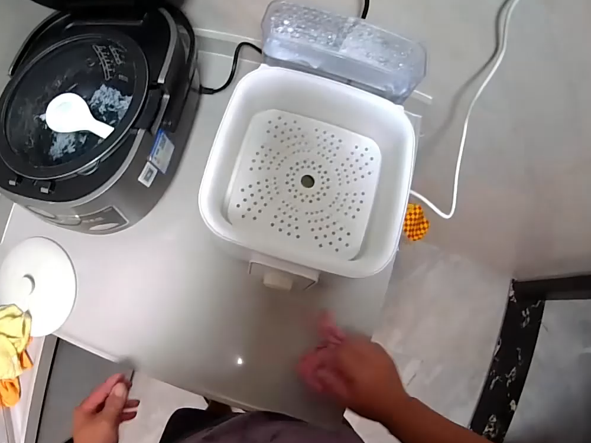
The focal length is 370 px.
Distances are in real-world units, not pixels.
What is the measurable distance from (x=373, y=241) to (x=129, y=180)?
32.1cm

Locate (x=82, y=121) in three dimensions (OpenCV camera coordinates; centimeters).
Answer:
(-32.1, -16.5, 48.0)

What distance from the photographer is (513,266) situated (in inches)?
55.96

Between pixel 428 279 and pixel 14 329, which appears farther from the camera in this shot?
pixel 428 279

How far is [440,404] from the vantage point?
1299 millimetres

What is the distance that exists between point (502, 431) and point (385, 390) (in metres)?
1.427

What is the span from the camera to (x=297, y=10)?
412mm

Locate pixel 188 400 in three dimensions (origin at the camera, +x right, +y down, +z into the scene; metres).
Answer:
(-0.373, 0.653, 1.174)

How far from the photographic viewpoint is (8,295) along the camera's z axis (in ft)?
1.594

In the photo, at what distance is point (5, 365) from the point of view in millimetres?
425

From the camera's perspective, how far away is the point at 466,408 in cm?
129.7

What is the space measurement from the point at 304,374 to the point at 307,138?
33.9cm

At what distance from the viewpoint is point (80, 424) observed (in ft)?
1.189

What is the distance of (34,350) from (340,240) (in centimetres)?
54.5

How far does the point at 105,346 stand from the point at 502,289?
1560 mm

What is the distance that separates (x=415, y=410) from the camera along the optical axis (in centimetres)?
41.5

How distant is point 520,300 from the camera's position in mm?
1437

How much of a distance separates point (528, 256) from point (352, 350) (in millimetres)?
1351

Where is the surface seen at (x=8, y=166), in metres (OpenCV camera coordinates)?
(-0.363, -0.084, 0.359)
